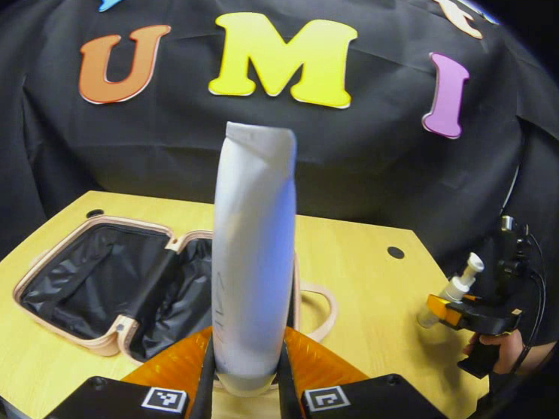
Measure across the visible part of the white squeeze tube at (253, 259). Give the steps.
True span ≈ 2.9 cm
Endpoints: (212, 258), (293, 261)
Span in pixels = √((293 − 212)² + (261 − 258)²) = 81 px
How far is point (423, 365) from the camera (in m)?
0.260
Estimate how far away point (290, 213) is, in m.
0.079
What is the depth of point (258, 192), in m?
0.074
